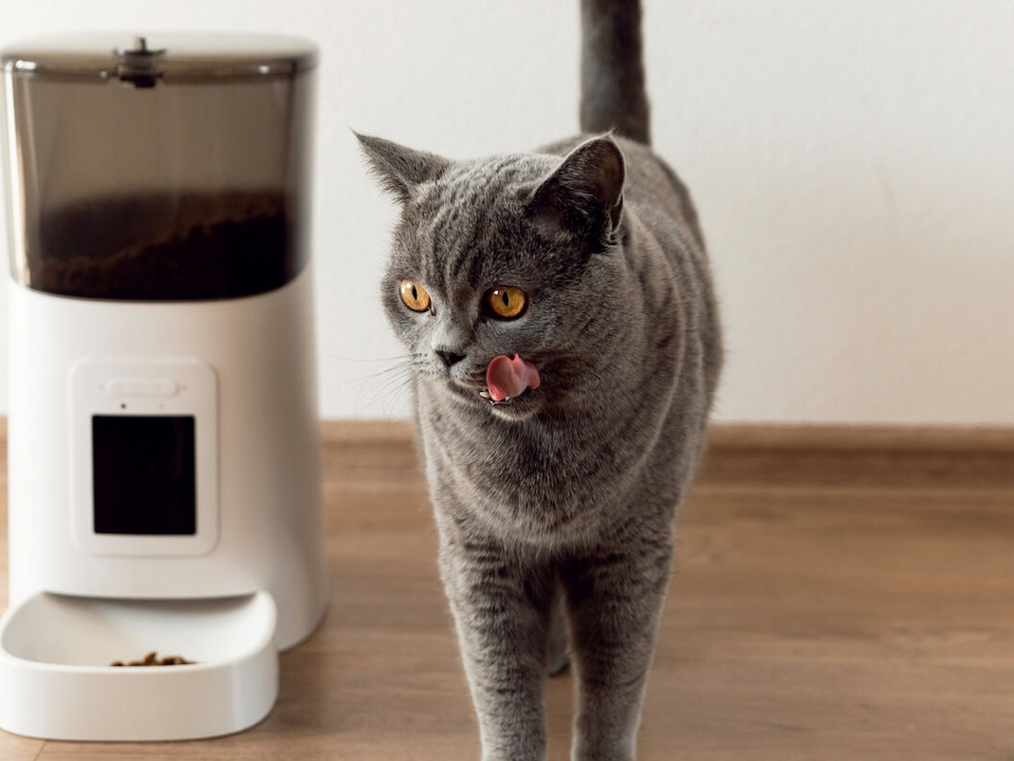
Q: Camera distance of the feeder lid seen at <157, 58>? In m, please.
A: 1.110 meters
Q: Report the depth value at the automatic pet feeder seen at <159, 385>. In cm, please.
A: 114.7 centimeters
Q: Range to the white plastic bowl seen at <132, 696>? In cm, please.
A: 108.9 centimeters
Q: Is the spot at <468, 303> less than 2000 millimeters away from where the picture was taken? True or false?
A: true
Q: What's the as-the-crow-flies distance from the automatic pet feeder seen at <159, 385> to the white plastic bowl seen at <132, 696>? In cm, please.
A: 18.1 centimeters
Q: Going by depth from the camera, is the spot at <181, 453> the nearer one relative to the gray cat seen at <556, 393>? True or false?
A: false
